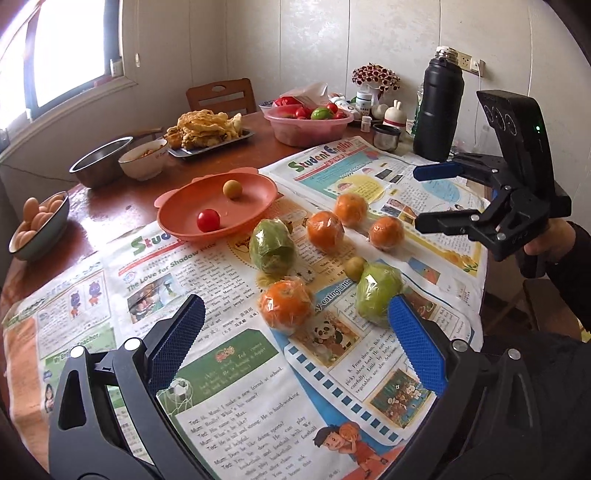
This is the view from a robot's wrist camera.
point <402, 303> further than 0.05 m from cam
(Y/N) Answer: Y
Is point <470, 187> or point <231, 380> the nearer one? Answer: Point <231, 380>
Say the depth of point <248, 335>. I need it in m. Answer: About 0.168 m
